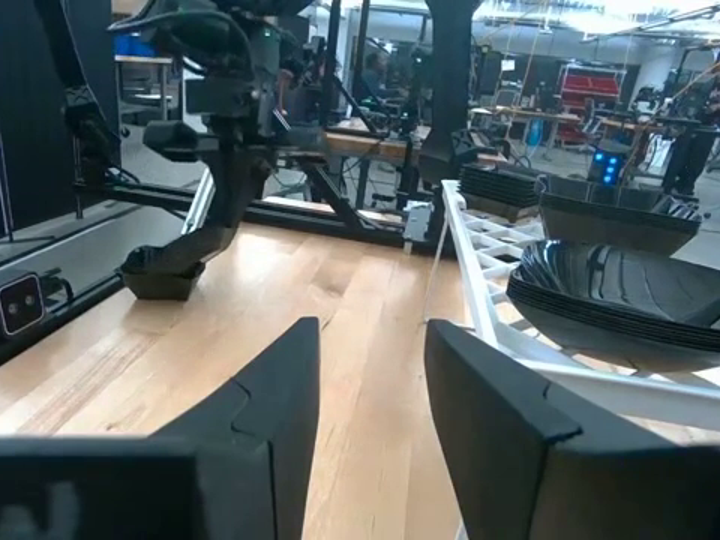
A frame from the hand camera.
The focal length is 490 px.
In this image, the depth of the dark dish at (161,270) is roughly 505 mm.
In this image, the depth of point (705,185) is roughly 4385 mm.
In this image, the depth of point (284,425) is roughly 64 mm.
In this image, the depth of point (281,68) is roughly 492 mm.
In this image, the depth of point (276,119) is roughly 473 mm.
